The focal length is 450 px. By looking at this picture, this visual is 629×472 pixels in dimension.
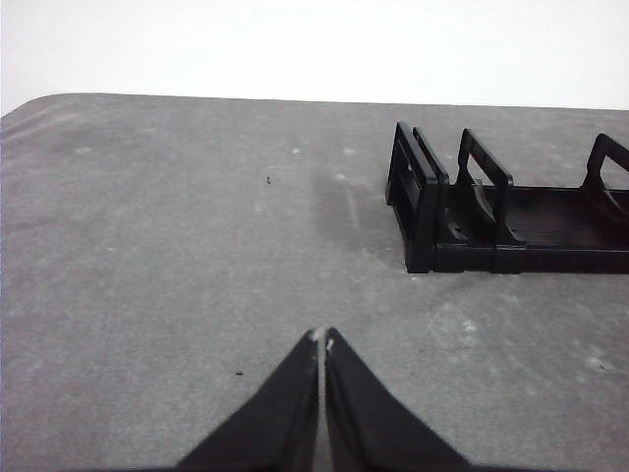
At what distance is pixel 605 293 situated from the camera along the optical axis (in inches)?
13.08

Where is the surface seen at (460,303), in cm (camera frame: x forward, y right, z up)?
(31.4, 9.7, -4.7)

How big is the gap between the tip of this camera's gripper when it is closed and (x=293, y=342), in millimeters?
159

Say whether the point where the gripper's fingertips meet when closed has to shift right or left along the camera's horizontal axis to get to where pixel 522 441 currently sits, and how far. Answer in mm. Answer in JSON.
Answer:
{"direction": "right", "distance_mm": 101}

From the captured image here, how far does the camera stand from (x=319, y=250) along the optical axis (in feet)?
1.183

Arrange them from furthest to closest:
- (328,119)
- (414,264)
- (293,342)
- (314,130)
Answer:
(328,119), (314,130), (414,264), (293,342)

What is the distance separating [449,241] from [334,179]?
17.0cm

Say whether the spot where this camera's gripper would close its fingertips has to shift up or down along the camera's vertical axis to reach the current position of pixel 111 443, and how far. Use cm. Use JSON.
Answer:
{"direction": "down", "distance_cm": 7.0}

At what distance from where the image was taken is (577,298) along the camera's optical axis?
0.326 m

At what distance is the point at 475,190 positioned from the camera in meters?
0.394

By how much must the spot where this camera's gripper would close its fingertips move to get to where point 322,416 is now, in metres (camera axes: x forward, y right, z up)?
(0.111, -0.001, -0.065)

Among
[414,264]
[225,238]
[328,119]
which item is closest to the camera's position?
[414,264]

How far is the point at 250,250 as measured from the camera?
1.167 feet

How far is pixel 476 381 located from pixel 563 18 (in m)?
0.635

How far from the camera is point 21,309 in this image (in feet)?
0.948

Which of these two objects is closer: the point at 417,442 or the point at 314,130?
the point at 417,442

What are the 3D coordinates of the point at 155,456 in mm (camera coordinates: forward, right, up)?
(212, -79, -104)

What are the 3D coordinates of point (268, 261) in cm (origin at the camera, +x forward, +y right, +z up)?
(34.6, -4.1, -1.9)

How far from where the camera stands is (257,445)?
0.072 meters

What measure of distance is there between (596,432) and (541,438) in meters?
0.031

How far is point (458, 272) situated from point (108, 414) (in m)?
0.251

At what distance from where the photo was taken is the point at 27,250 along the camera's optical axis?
342mm

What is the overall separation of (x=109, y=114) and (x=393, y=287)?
19.10 inches

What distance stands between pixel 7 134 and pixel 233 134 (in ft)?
0.868

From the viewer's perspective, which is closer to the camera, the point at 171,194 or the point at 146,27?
the point at 171,194

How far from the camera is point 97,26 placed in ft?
2.099

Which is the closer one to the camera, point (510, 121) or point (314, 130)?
point (314, 130)
